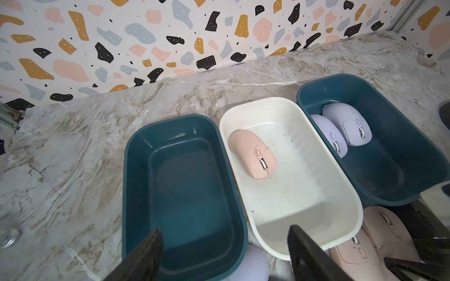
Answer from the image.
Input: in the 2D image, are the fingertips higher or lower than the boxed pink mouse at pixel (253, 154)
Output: The fingertips are lower in the 2D image.
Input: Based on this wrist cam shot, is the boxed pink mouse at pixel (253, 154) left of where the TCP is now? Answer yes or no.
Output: No
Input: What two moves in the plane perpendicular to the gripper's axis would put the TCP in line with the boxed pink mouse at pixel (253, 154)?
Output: Move 58mm to the right and 56mm down.
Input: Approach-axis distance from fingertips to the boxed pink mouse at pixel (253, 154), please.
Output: Close to 189mm.
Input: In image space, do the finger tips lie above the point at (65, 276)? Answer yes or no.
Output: Yes.
